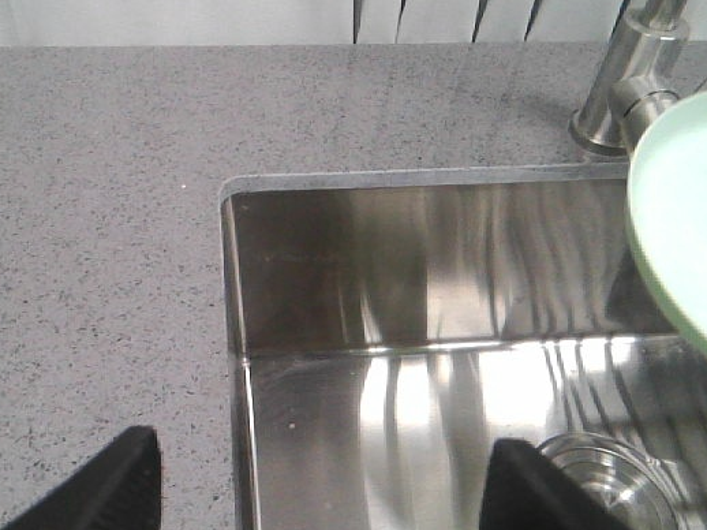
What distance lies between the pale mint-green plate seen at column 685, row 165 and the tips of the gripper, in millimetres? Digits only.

347

